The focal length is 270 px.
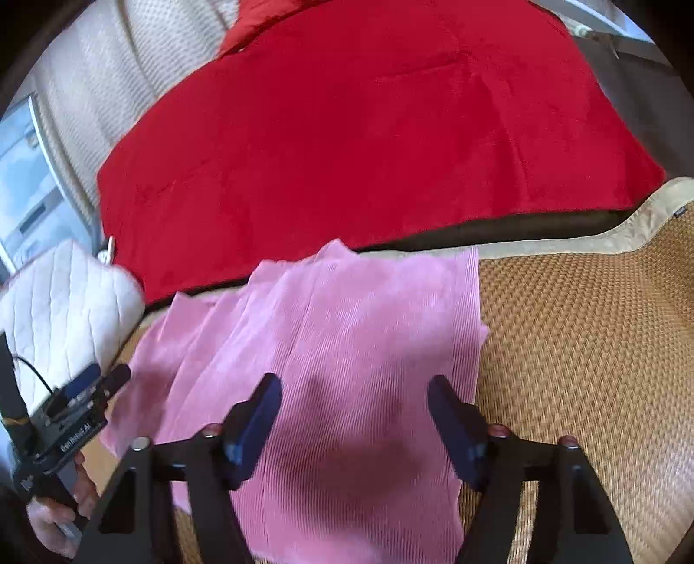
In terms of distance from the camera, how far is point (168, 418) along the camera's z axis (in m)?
0.19

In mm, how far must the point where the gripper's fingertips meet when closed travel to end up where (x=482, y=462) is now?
77

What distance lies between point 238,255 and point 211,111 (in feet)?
1.07

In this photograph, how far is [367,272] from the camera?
0.817 feet

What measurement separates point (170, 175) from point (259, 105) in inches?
10.38

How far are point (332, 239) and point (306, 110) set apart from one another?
0.735 feet

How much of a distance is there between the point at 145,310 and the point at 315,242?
0.50m

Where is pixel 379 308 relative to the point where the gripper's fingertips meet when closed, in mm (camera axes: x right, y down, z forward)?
(21, -33, 82)

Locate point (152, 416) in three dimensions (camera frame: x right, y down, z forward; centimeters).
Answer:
(-20.5, 11.5, 20.3)

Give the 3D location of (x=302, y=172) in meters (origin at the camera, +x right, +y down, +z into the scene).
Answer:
(-0.075, -0.203, 0.371)

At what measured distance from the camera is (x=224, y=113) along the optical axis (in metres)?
0.38

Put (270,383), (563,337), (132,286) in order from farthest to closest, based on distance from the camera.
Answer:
(132,286) → (563,337) → (270,383)

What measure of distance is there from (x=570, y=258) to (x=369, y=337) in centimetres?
28.8

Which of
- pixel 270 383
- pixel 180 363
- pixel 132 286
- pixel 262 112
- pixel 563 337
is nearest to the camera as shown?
pixel 270 383

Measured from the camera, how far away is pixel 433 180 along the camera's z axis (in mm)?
321

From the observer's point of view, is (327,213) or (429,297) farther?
(327,213)

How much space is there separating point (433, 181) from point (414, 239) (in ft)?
0.28

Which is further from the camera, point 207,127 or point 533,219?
point 207,127

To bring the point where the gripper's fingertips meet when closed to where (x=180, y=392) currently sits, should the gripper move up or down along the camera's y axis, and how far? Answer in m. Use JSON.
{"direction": "down", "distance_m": 0.047}

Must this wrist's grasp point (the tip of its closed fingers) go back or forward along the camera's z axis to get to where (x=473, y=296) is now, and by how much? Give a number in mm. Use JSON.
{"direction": "forward", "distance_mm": 65}

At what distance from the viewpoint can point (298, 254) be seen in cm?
40.4

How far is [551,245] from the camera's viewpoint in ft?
0.96

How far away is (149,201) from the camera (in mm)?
481

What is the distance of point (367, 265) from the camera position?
0.846 ft

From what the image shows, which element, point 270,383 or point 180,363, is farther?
point 180,363

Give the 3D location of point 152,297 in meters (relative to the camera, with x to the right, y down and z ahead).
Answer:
(-0.479, -0.017, 0.517)

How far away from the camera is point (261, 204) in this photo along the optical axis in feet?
1.32
